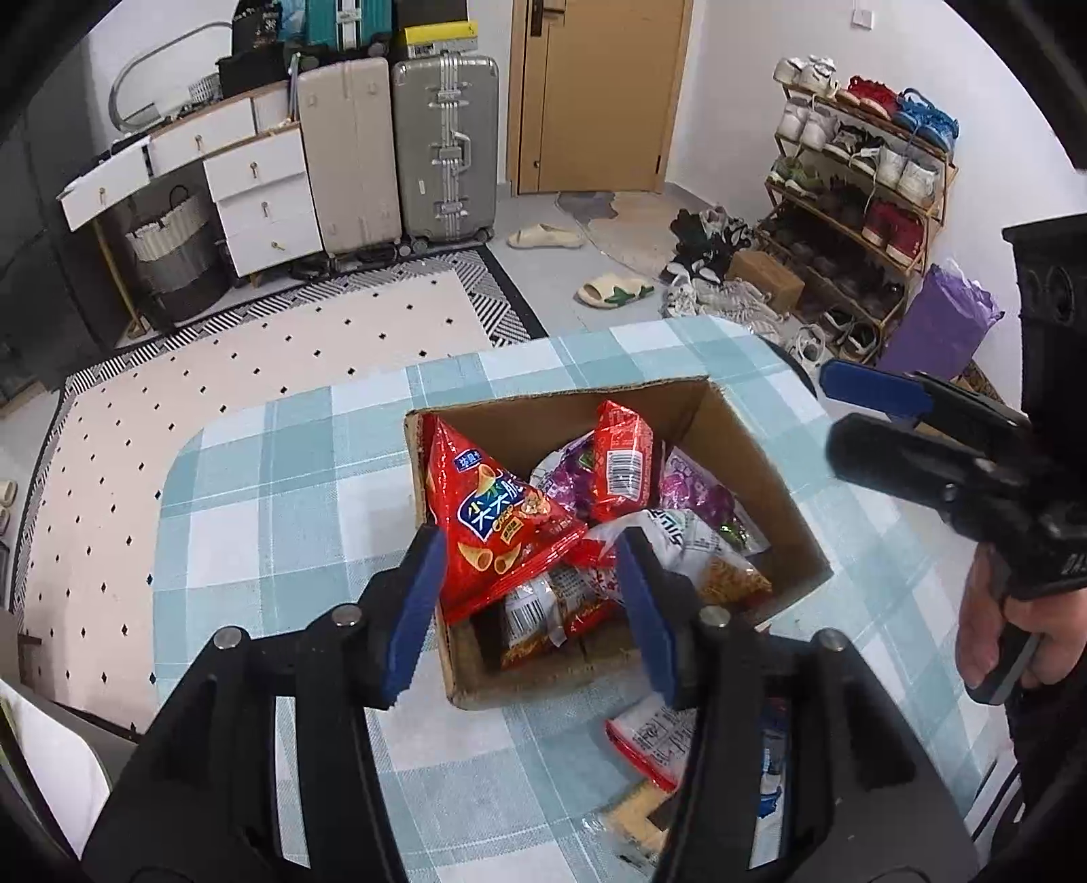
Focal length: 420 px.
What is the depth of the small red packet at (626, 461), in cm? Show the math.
Physical size: about 3.8 cm
Endpoints: (594, 460), (652, 462)
Apparent size = sqrt((652 - 594)^2 + (462 - 460)^2) = 58 px
Distance from the camera = focal length * physical size / apparent size = 420 * 3.8 / 58 = 27.5 cm
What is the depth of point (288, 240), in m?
1.242
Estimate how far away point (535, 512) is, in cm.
21.7
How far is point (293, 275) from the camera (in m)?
1.361
